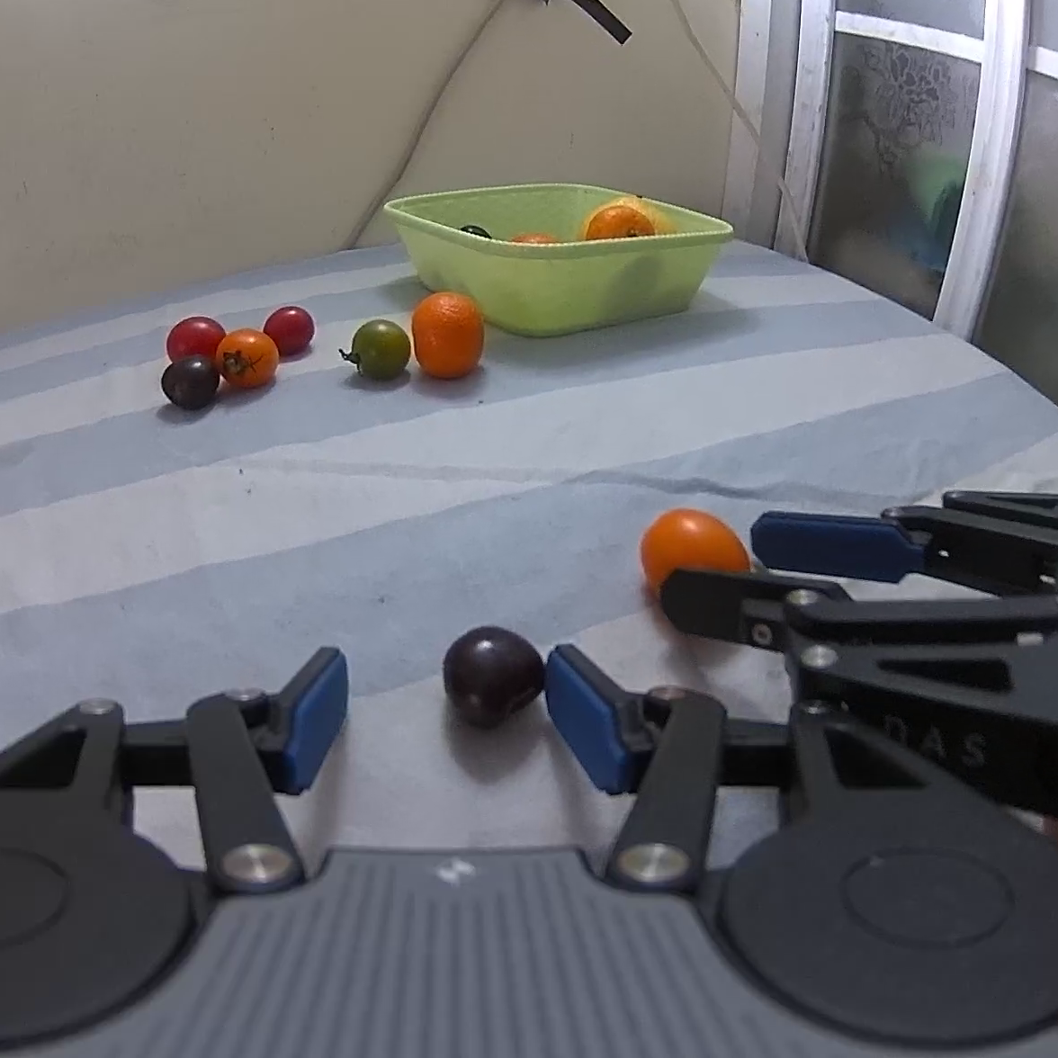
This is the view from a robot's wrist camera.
If I'm looking through this camera, how far away is the dark tomato @ [291, 325]? Round it. Don't use digits.
Thirty-one centimetres.
how far is it the green bowl @ [565, 288] to the green tomato @ [381, 349]
Round it. Don't use digits.
Ten centimetres.
Is the green tomato @ [381, 349]'s width under 5 centimetres? True or false?
True.
What is the distance between the dark tomato @ [291, 325] and the striped blue cloth @ [5, 535], measured point to point? Round it. Don't use digits.
Seventeen centimetres.
